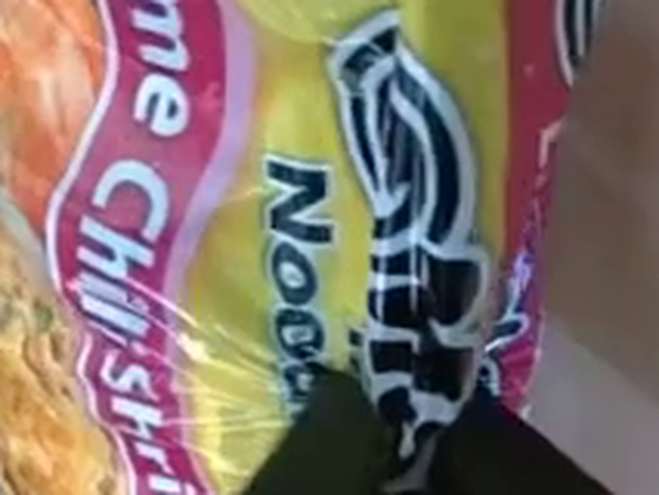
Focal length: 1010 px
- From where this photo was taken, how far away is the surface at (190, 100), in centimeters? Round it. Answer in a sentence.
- Relative to the camera, the surface at (190, 100) sits at a depth of 10 centimeters.
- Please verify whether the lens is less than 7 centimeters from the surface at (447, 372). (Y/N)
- N
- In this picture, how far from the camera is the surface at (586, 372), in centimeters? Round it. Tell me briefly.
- The surface at (586, 372) is at a depth of 15 centimeters.
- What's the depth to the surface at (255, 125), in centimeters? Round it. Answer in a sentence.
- The camera is separated from the surface at (255, 125) by 10 centimeters.
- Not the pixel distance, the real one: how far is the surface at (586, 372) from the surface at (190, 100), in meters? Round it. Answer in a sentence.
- A straight line from the surface at (586, 372) to the surface at (190, 100) would be 0.08 meters long.
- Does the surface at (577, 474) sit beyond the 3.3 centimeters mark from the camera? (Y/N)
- Y
